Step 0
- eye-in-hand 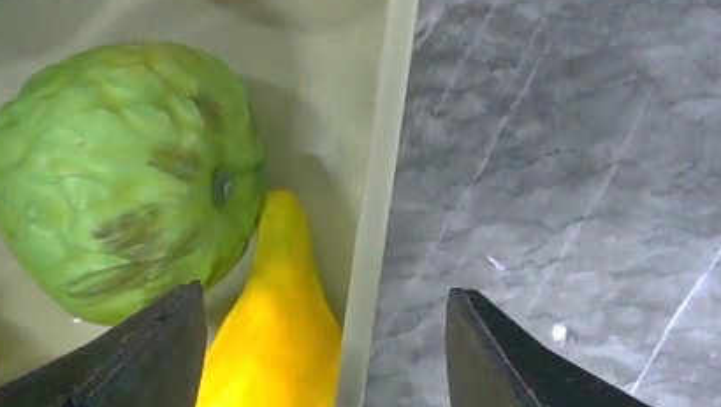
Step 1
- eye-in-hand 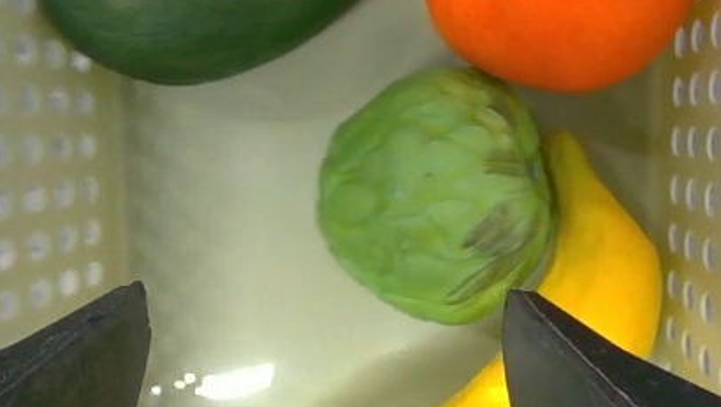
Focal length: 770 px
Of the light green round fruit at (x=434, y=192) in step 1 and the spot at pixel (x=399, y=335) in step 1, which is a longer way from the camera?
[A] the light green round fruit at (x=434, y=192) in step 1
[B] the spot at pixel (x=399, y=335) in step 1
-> [B] the spot at pixel (x=399, y=335) in step 1
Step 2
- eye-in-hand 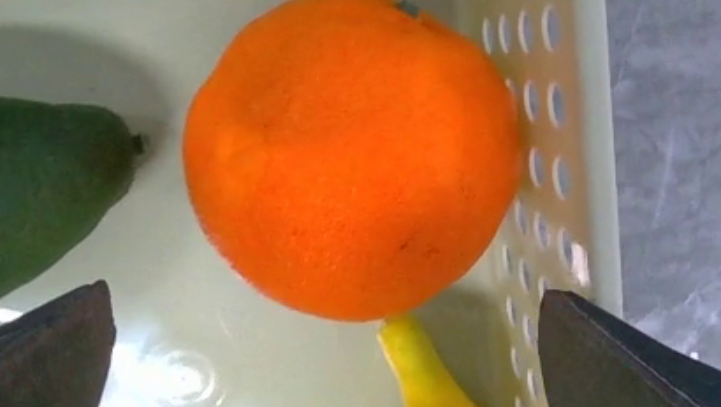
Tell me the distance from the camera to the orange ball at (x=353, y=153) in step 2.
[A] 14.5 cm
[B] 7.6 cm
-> [A] 14.5 cm
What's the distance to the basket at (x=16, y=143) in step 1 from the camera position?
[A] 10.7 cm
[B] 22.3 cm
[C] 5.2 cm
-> [B] 22.3 cm
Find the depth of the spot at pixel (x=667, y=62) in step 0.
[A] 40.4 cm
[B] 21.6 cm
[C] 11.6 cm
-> [B] 21.6 cm
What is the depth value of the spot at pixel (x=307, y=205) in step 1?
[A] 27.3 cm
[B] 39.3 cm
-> [A] 27.3 cm
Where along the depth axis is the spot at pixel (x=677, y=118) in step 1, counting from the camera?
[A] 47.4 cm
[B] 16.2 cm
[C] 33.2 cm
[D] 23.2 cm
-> [D] 23.2 cm
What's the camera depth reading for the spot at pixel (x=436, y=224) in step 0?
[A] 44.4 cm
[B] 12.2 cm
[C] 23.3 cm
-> [C] 23.3 cm
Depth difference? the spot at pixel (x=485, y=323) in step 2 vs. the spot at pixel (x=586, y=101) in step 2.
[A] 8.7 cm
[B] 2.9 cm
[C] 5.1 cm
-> [A] 8.7 cm
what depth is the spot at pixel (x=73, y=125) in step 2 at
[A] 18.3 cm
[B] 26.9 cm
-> [A] 18.3 cm
